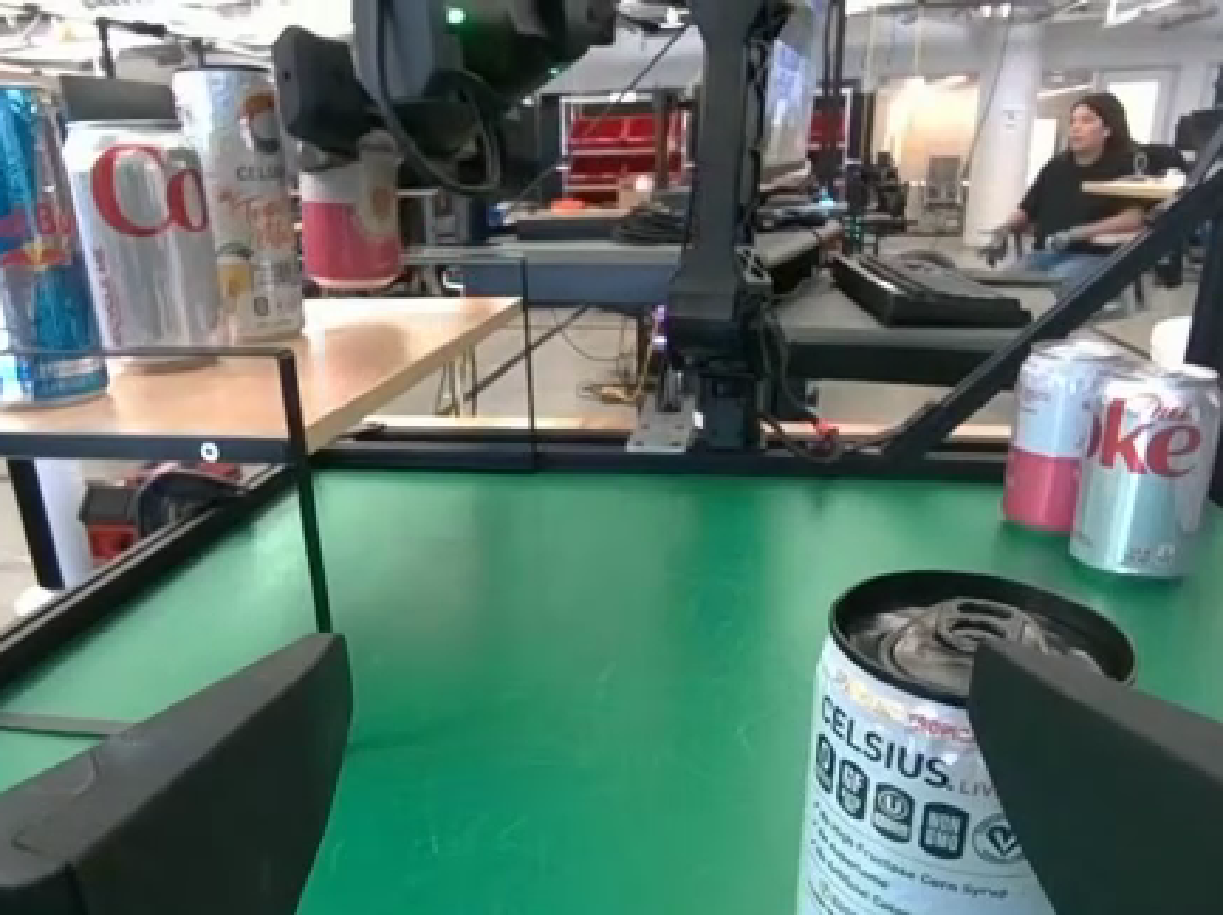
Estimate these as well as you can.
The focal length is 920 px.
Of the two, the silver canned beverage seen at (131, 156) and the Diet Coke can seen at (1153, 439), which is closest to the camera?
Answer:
the silver canned beverage
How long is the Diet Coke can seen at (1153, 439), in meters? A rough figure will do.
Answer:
roughly 0.12 m
